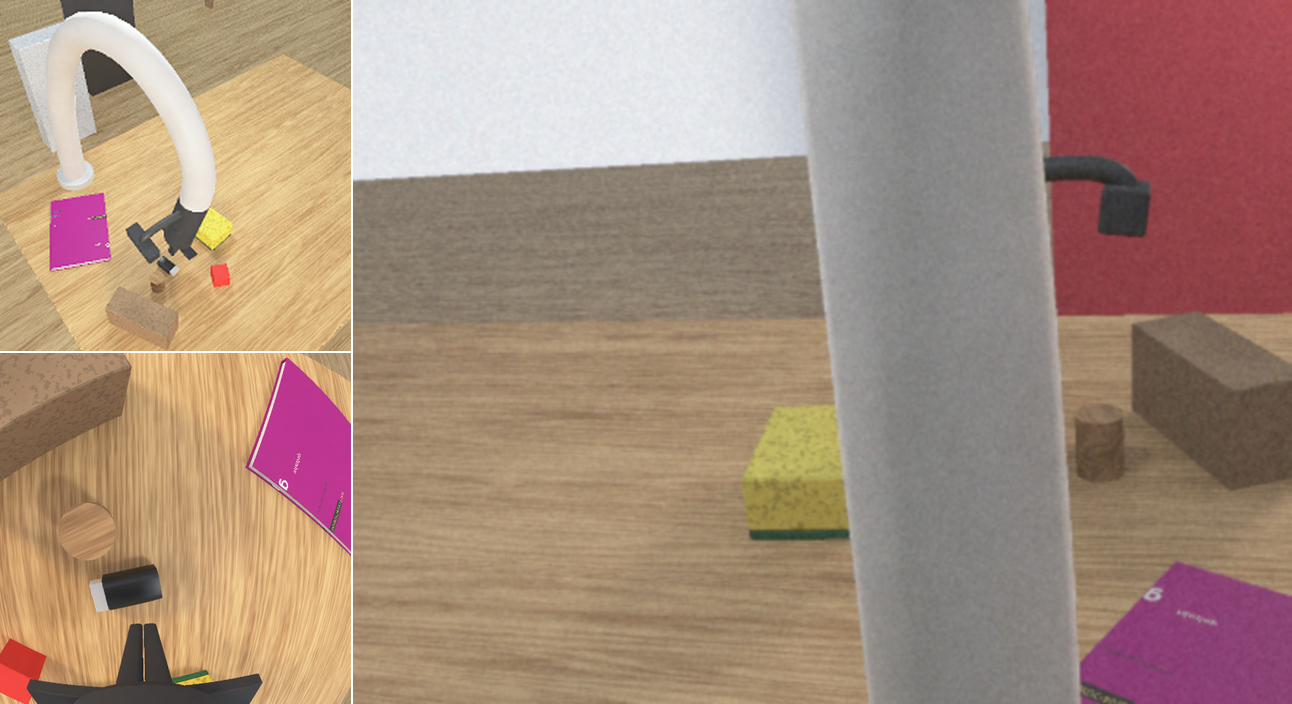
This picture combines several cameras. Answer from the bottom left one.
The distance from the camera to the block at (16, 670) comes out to eleven centimetres.
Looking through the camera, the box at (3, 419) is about seven centimetres away.
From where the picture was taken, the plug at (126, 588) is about fourteen centimetres away.
